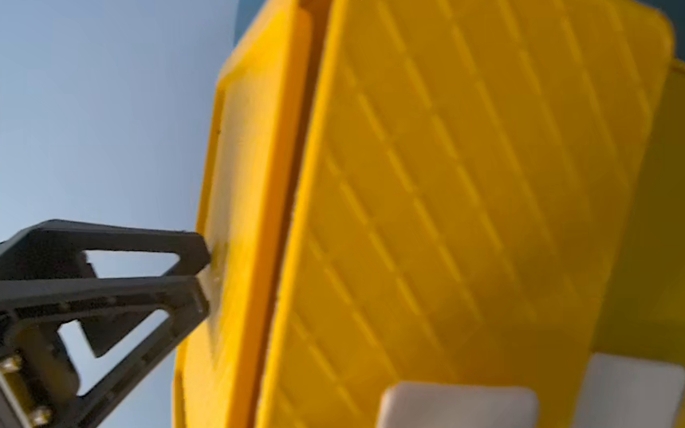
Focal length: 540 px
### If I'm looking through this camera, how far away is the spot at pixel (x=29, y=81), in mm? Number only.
605

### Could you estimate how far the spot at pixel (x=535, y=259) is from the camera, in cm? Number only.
11.2

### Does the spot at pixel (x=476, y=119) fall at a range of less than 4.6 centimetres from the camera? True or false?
False

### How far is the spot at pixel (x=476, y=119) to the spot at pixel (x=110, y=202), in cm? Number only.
61.3

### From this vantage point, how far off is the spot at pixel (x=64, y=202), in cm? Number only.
62.5

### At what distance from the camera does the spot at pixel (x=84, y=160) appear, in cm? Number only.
62.6

